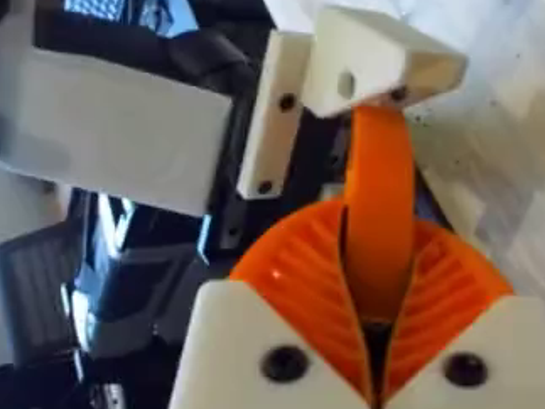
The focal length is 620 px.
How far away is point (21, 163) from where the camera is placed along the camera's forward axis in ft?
0.919

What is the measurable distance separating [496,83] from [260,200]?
192 millimetres

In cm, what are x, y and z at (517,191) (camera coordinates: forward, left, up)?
(36.6, -15.1, 0.8)

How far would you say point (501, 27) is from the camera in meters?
0.370

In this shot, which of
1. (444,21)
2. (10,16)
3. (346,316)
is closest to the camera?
(346,316)

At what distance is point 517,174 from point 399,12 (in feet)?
0.542

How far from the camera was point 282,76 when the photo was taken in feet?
0.782

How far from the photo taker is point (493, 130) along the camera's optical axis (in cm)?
38.0

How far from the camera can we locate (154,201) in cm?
28.7

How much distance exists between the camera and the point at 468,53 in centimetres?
39.6

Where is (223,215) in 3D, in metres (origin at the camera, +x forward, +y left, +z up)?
(0.283, 0.021, -0.005)

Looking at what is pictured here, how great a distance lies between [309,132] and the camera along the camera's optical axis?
264mm

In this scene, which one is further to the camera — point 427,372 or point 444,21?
point 444,21

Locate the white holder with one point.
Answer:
[351,61]

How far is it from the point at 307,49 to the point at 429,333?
0.124 m

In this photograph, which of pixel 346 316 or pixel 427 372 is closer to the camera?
pixel 427 372

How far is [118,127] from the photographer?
27.5 centimetres
